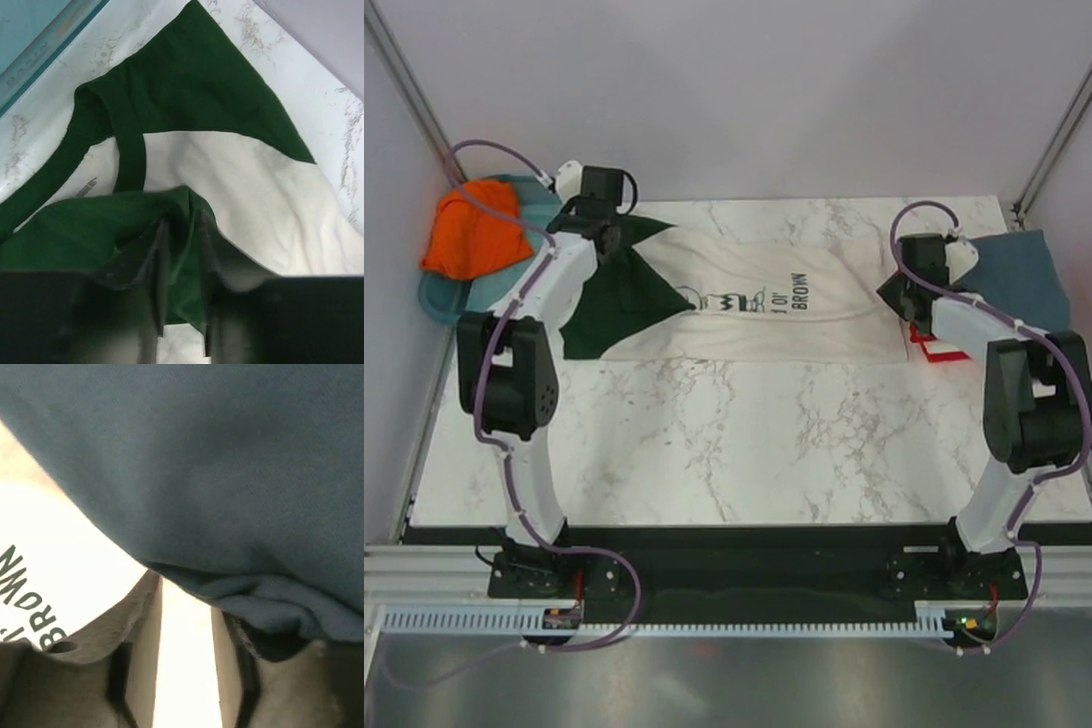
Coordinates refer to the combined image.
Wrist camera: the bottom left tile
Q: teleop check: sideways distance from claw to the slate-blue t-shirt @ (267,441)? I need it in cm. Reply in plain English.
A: The lateral offset of the slate-blue t-shirt @ (267,441) from the gripper fingertips is 2.0 cm right.
